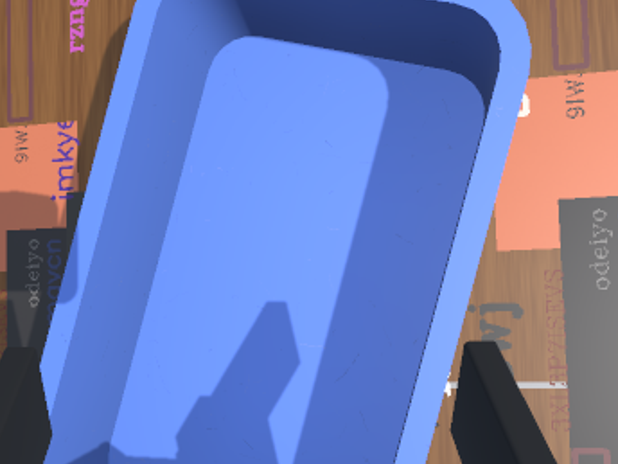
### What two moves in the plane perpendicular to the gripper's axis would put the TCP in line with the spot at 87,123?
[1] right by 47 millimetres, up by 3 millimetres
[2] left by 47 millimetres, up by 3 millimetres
2

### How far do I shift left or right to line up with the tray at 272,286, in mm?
Right by 7 millimetres

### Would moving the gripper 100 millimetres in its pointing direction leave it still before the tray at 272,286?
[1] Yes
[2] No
2

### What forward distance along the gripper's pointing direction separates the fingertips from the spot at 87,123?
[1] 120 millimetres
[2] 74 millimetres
1

